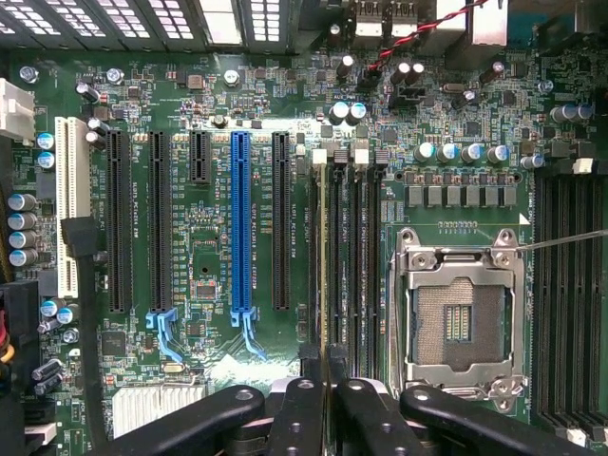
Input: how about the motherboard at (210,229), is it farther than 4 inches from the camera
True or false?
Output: True
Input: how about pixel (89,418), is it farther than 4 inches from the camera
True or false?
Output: True
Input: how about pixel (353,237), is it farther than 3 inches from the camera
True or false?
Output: True
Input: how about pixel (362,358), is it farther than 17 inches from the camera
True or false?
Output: False
